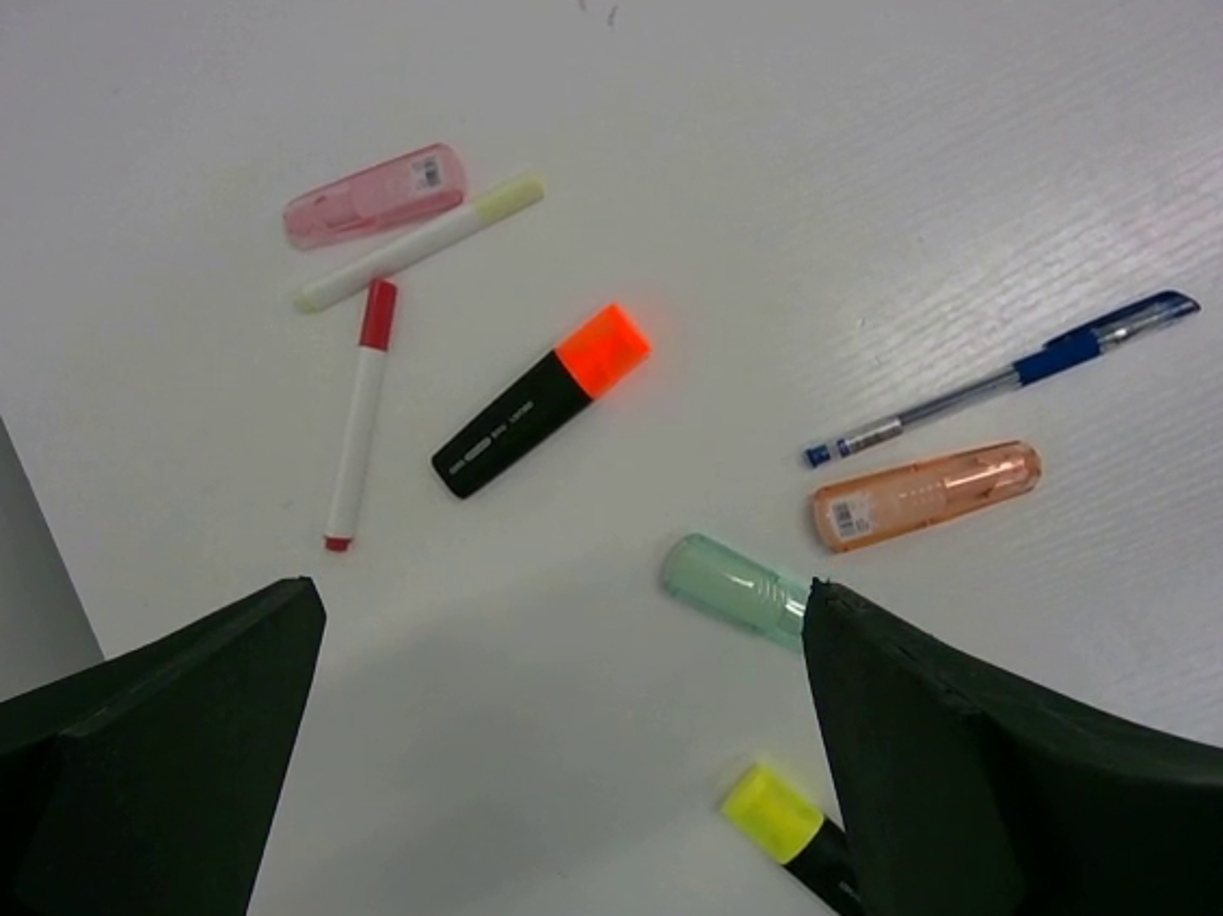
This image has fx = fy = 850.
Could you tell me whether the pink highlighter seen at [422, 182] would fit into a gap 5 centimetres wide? yes
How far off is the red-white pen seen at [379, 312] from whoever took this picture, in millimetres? The camera is 371 millimetres from the red-white pen seen at [379, 312].
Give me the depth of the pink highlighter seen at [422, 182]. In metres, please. 0.362 metres from the camera.
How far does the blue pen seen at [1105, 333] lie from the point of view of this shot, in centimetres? I'd estimate 31.3 centimetres.
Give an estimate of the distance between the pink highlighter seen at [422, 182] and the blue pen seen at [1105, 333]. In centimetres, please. It's about 27.8 centimetres.
